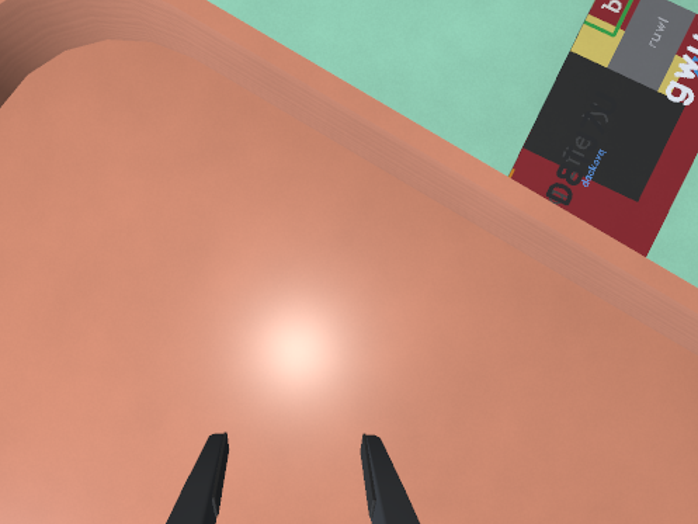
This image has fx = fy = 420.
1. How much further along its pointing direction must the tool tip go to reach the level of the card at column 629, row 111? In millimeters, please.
83 mm
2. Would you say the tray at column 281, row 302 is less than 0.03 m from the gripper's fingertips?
no
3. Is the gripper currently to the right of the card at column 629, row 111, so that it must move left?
no
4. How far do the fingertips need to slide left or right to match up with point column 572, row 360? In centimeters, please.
right: 9.3 cm
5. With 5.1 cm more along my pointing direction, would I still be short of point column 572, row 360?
no
